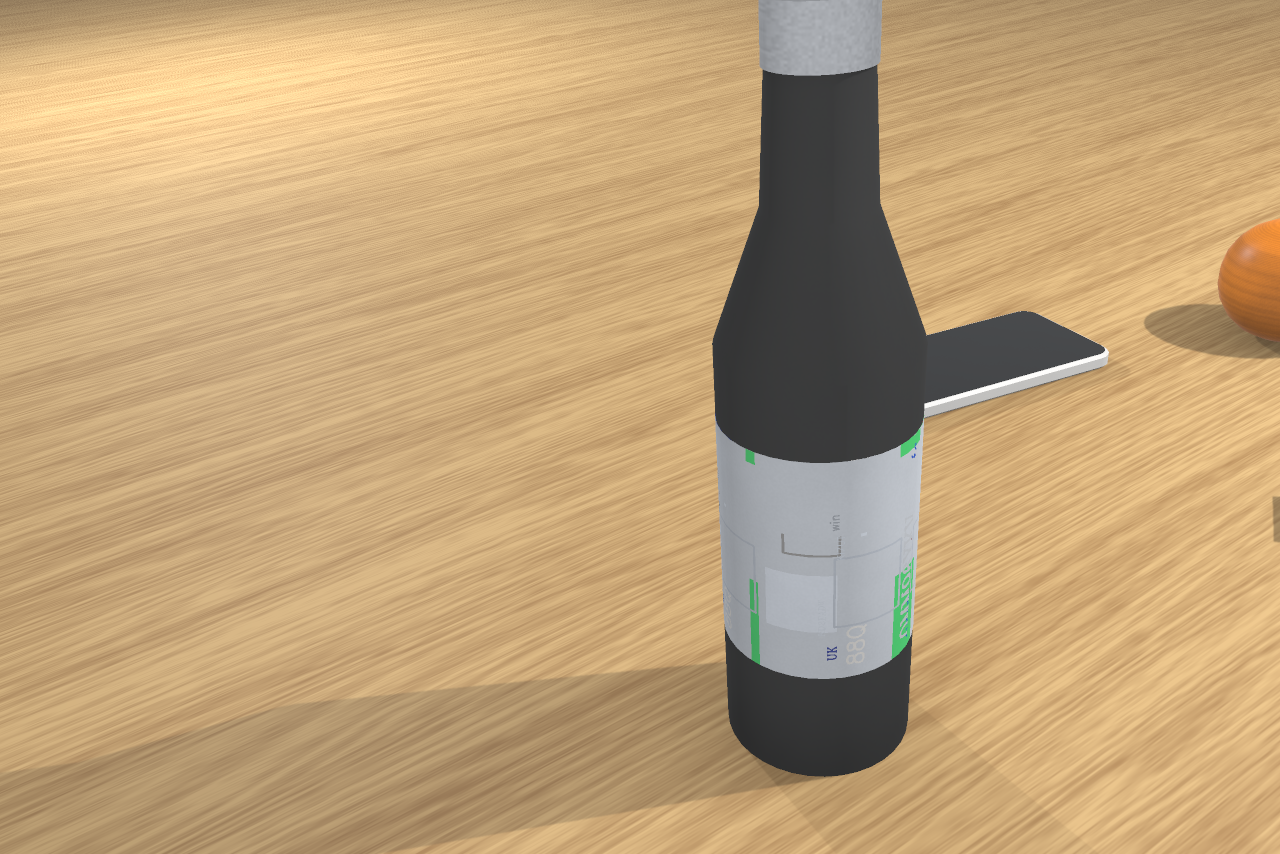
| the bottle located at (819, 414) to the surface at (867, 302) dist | 3.2 cm |
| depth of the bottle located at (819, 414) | 30.4 cm |
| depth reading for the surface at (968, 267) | 73.6 cm |
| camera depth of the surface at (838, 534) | 32.2 cm |
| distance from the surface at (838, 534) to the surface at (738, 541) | 3.2 cm |
